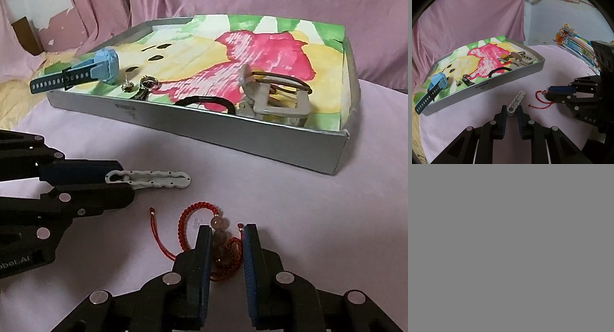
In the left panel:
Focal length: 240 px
1. How far is the spot at column 391, row 237 from me, looking through this camera in inches? Round it.
Its depth is about 4 inches.
2. Depth of the spot at column 107, row 240 from the viewer in inches? Round it.
5 inches.
3. what depth is the spot at column 38, row 120 at
(in inches) Round it.
Looks like 10 inches.
4. Measure how far the spot at column 70, row 247 and the spot at column 38, row 120 are from each other. (in inches) Round it.
The distance is about 8 inches.
5. How much is the distance from the spot at column 227, row 101 to the spot at column 107, row 240 in inches? Round it.
Close to 6 inches.
6. The spot at column 125, row 49 is further than the spot at column 227, row 101 by how much in inches? Round it.
The spot at column 125, row 49 is 6 inches farther back.
7. please estimate depth for the spot at column 277, row 91
(in inches) Round it.
I'd estimate 8 inches.
